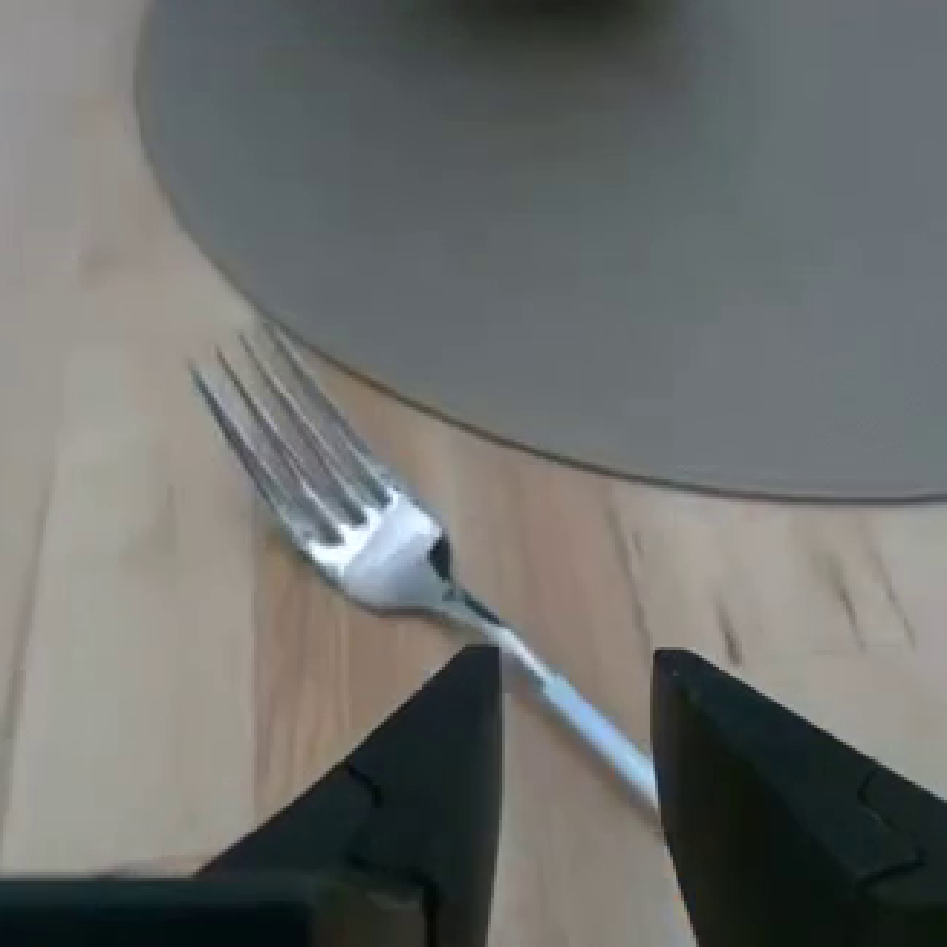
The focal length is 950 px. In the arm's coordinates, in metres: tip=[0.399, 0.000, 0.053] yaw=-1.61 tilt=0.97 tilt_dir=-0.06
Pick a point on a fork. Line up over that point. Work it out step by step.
Fork: pixel (336, 512)
Spot straight below the gripper: (542, 860)
Offset right in the picture ≈ -0.043 m
Offset up in the picture ≈ 0.069 m
Picture right, in the arm's axes = (cos(yaw), sin(yaw)) = (cos(-1.61), sin(-1.61)) = (-0.039, -0.999)
Picture up, in the arm's axes = (-sin(yaw), cos(yaw)) = (0.999, -0.039)
Move = offset right × picture right + offset up × picture up = -0.043 × (-0.039, -0.999) + 0.069 × (0.999, -0.039) = (0.071, 0.040) m
Goal = tip + move = (0.399, 0.000) + (0.071, 0.040) = (0.470, 0.040) m
Length of the move = √(0.071² + 0.040²) = 0.081 m
Lined up already (within 0.02 m)? 0.081 ≥ 0.02, so no
